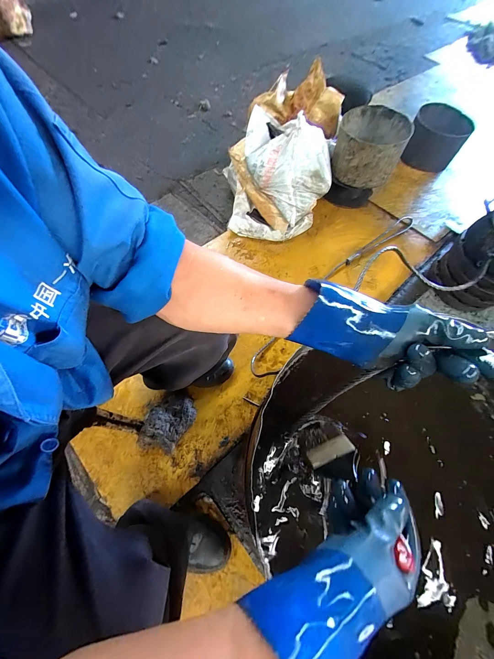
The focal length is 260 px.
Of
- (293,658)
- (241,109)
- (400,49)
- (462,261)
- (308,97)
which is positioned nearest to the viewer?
(293,658)

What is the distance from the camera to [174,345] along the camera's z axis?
0.372 m

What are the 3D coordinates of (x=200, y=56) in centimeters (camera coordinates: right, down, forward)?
(-28.3, -164.9, 156.5)

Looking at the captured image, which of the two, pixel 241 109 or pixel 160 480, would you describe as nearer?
pixel 160 480

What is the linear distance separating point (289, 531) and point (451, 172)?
180.4 centimetres

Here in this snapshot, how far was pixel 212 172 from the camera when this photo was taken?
129.2 cm

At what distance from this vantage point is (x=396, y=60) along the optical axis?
171.9 centimetres

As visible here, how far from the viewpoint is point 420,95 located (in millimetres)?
1576

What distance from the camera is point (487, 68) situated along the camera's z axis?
1733 millimetres

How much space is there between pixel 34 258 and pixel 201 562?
0.733 m

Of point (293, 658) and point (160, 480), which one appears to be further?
point (160, 480)

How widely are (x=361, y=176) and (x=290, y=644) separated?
52.14 inches

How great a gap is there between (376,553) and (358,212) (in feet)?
4.269

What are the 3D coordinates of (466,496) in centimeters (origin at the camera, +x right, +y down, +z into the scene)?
(36.4, 27.7, 43.0)

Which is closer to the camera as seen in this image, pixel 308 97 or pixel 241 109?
pixel 308 97

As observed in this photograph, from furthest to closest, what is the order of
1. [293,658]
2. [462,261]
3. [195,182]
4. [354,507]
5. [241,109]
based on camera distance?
[241,109], [195,182], [462,261], [354,507], [293,658]

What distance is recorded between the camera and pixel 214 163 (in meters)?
1.304

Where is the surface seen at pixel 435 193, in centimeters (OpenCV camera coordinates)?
(90.4, -65.0, 124.1)

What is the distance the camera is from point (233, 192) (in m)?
1.184

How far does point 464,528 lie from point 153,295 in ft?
1.915

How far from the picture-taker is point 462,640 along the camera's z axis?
13.99 inches

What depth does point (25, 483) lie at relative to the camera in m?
0.307

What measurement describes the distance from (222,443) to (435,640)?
21.13 inches
